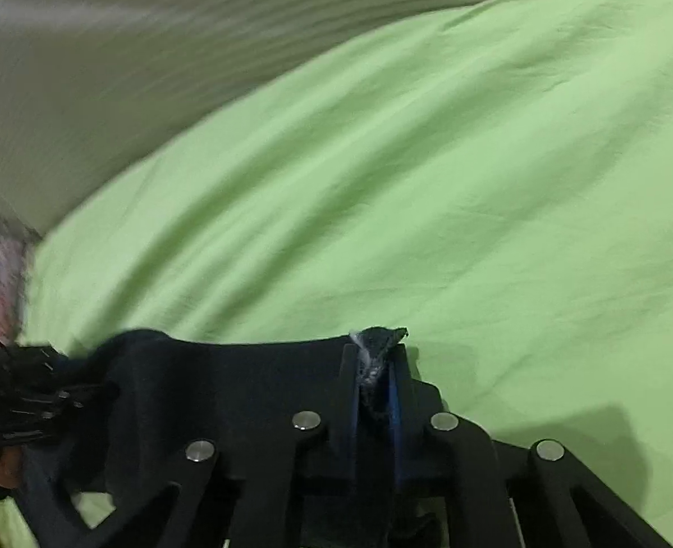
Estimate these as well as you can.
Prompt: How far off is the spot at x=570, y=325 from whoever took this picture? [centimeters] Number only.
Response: 11.7

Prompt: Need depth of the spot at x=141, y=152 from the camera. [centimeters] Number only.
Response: 34.1

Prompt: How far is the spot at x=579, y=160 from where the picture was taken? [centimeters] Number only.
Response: 13.2

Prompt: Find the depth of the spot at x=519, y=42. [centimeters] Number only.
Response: 16.0

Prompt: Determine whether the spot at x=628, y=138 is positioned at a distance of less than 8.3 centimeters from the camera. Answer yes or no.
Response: No.

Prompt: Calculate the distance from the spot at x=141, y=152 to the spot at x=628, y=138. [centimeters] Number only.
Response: 45.2

